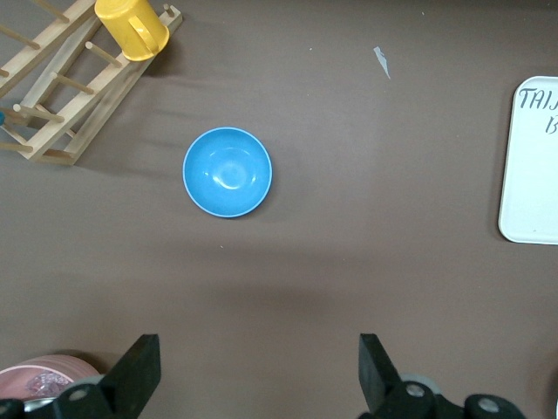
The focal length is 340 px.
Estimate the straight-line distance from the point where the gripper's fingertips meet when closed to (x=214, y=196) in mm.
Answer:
400

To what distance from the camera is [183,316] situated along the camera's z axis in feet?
1.91

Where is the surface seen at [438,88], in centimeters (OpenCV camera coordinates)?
(25.3, -20.1, 54.1)

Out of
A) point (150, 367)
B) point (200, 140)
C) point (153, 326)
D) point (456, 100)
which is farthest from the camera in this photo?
point (153, 326)

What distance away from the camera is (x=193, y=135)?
0.56 metres

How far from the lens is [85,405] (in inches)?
3.87

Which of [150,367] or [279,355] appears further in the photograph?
[279,355]

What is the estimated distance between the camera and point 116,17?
1.400 ft

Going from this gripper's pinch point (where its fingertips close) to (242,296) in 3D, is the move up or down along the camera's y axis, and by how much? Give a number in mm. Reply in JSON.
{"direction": "down", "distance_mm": 79}

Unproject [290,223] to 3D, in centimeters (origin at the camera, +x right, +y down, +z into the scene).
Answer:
(1.5, 1.7, 56.5)

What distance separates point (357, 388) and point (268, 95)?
52.3 cm

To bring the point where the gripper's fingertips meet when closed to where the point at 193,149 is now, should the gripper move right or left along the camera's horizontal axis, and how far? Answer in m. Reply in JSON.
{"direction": "left", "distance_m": 0.123}

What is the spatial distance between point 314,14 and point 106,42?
1.106ft

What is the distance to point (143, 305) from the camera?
0.58 m

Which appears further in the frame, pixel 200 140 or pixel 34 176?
pixel 34 176

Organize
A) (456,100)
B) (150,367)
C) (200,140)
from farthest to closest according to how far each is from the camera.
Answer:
(456,100)
(200,140)
(150,367)

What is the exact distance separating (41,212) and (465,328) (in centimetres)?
75.2

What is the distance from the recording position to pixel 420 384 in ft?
0.34

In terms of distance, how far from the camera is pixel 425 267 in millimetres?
567

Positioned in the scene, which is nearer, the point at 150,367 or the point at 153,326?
the point at 150,367

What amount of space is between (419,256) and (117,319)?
1.745 ft

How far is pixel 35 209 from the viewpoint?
1.874ft

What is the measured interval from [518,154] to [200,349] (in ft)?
2.05

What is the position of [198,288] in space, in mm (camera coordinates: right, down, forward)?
(-143, 128, 578)

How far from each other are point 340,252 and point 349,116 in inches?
8.82

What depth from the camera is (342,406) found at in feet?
1.94

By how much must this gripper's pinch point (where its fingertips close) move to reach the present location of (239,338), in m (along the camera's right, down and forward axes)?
(-0.063, 0.154, 0.420)
